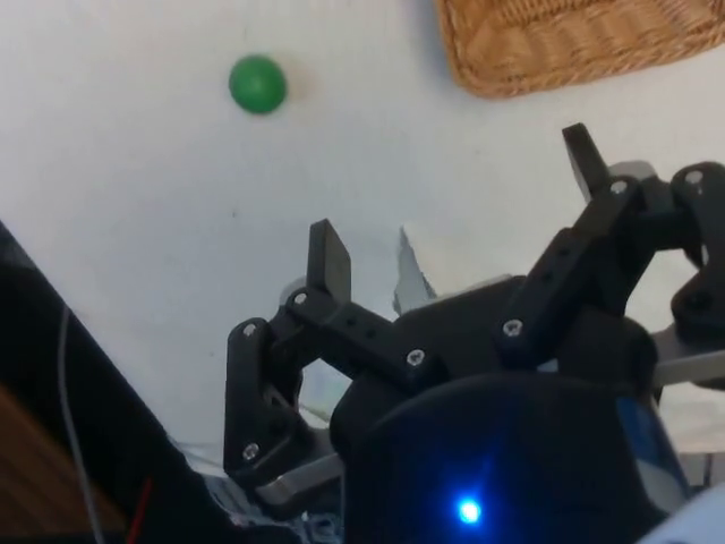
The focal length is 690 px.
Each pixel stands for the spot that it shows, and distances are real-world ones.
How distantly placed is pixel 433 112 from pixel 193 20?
19.7 centimetres

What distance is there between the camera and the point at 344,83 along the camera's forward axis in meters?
0.546

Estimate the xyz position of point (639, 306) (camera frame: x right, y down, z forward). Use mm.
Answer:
(274, 22, 692)

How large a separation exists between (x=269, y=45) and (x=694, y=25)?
0.983 feet

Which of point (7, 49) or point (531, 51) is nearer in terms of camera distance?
point (531, 51)

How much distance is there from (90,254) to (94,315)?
0.295 feet

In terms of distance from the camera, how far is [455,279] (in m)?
0.670

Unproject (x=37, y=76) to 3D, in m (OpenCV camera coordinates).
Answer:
(-0.262, -0.167, 0.558)

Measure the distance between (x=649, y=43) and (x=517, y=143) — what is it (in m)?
0.136

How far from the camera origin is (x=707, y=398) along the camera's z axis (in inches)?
29.45

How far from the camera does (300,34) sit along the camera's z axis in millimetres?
521

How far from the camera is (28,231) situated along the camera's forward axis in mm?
672

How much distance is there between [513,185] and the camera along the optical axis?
603mm

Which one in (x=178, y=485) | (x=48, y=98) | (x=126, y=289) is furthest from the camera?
(x=178, y=485)

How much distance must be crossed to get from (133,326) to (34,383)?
1.594 feet

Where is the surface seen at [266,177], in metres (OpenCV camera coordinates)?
(-0.087, -0.095, 0.612)

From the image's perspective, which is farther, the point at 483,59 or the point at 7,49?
the point at 7,49

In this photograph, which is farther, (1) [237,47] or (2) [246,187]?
(2) [246,187]

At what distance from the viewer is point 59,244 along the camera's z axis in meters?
0.681

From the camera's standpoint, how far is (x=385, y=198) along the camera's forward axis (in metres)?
0.620

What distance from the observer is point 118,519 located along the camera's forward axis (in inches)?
43.99

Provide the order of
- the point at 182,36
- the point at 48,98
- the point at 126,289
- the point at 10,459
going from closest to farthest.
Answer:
the point at 182,36
the point at 48,98
the point at 126,289
the point at 10,459

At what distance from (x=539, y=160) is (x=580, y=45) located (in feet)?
0.406
